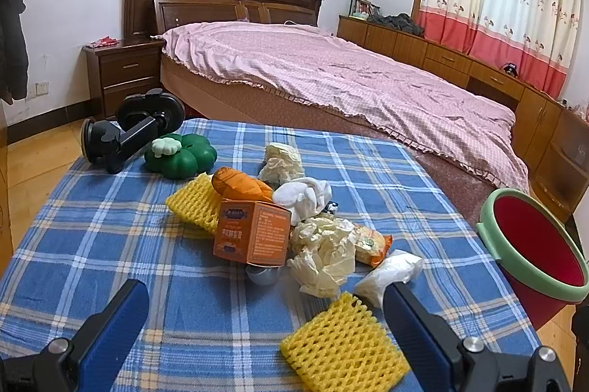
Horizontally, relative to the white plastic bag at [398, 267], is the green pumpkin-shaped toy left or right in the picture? Left
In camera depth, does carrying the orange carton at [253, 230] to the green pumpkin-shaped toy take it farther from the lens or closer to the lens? Farther
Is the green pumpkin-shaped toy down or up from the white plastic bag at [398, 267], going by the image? Up
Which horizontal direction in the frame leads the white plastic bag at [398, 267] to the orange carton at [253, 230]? Left
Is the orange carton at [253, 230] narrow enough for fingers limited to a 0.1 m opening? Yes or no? Yes
